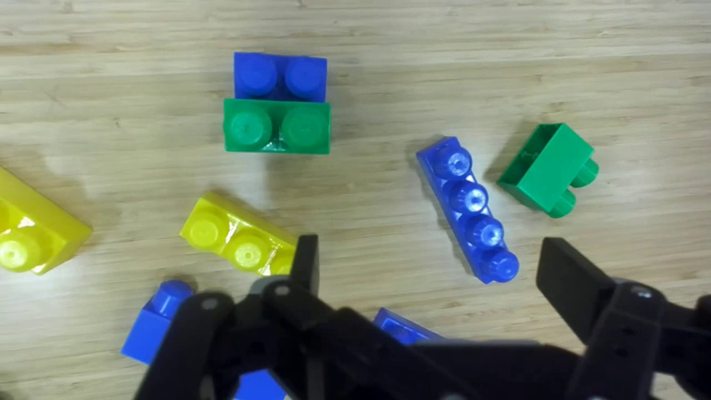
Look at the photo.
Is the blue building block at (445, 159)'s pixel column index in the image lower than the hollow green plastic brick at (554, 165)'s?
yes
Suppose the robot picks up the blue building block at (445, 159), then the hollow green plastic brick at (554, 165). Which way does its hand move between the picks, left or right?
right
